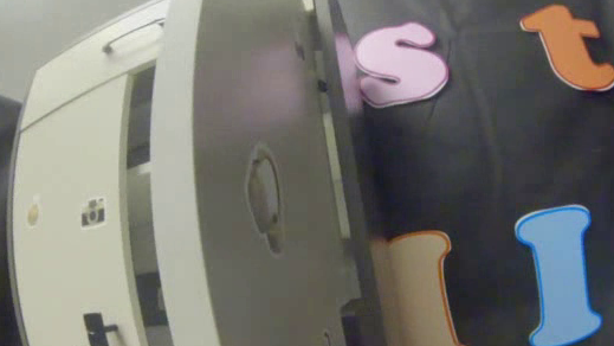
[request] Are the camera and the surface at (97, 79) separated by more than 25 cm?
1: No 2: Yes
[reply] 2
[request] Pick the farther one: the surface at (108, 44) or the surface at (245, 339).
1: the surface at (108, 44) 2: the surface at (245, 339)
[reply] 1
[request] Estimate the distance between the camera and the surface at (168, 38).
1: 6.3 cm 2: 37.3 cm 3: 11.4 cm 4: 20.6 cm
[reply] 3
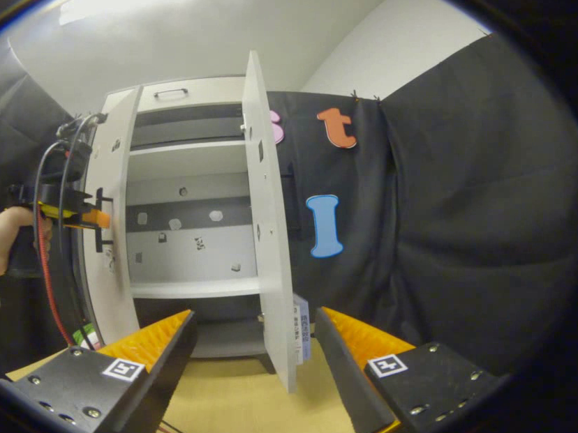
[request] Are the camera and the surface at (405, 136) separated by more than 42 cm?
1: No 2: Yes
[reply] 2
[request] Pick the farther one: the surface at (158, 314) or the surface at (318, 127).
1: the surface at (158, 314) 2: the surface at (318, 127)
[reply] 2
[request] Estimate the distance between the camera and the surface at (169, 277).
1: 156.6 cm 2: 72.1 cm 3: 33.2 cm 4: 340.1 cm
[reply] 2
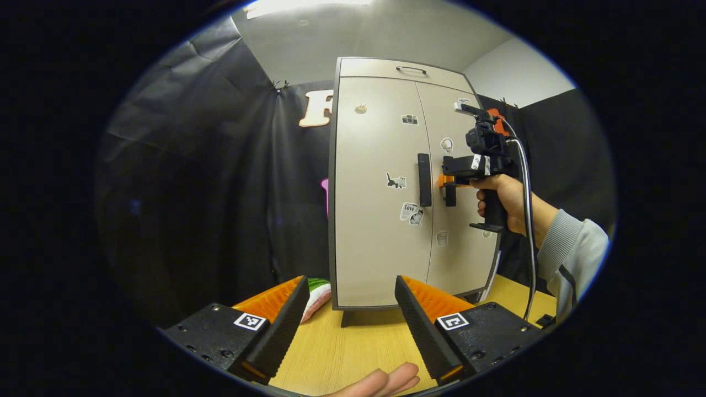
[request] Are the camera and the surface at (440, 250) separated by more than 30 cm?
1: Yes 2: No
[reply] 1
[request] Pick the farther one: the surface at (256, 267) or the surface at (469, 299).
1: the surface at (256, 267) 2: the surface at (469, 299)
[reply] 1
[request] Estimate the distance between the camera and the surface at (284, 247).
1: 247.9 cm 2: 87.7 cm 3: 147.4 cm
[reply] 2
